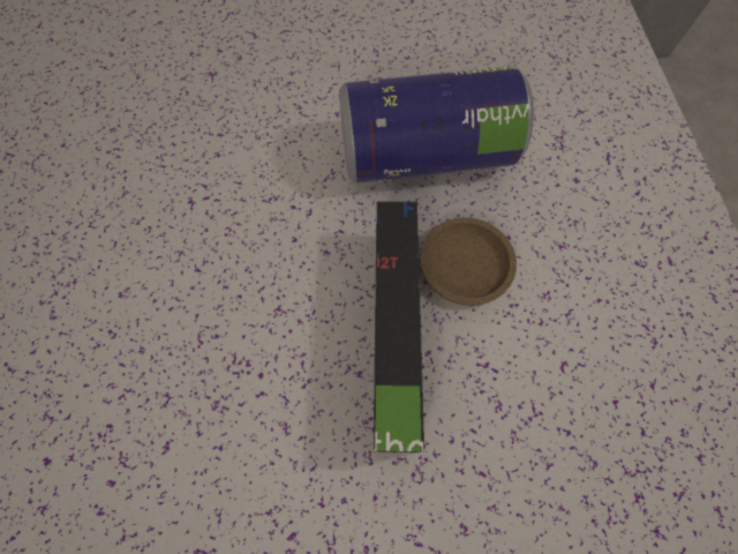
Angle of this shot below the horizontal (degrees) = 67
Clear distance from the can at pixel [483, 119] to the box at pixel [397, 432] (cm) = 3.1
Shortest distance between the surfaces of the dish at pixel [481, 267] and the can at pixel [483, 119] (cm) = 3.3
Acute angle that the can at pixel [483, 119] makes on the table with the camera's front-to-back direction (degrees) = 83
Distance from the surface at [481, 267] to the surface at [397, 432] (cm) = 13.3
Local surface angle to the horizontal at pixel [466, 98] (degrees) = 15
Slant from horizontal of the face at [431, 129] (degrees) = 45
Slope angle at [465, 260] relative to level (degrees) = 0
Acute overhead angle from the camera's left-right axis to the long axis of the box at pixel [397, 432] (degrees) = 89
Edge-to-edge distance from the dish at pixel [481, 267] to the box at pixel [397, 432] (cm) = 0.5
